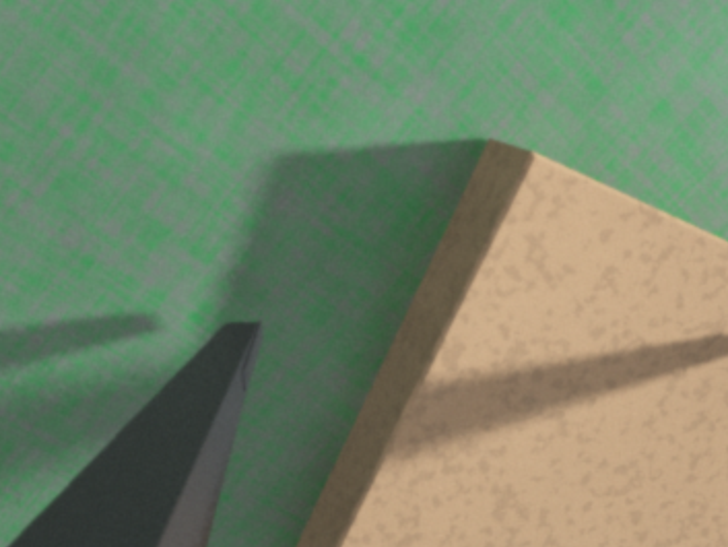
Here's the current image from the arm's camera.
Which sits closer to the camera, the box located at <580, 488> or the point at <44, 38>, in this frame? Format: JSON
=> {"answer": "point at <44, 38>"}
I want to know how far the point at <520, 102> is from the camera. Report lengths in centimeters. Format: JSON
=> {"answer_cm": 11.5}
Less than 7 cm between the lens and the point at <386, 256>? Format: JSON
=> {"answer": false}
